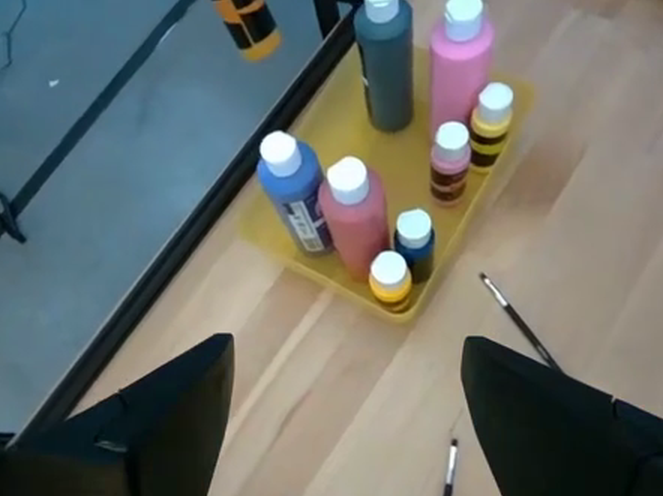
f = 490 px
Q: Let me check the distance from the small pink bottle seen at 351,191 to the yellow-ochre paint bottle seen at 492,116. A rough figure will do.
A: 0.17 m.
Q: How wide should I open the fingers to get around the yellow-ochre paint bottle seen at 492,116? A rough figure will do.
A: 0.03 m.
Q: From the camera's point of view, is the small pink bottle seen at 351,191 or the yellow-ochre paint bottle seen at 492,116 farther away?
A: The yellow-ochre paint bottle.
